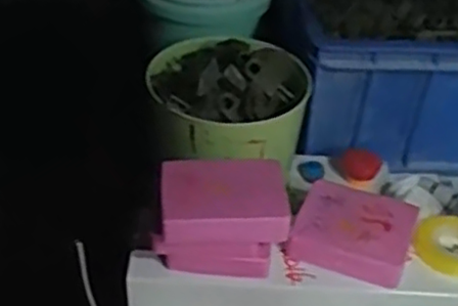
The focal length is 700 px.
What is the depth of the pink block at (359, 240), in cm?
48.3
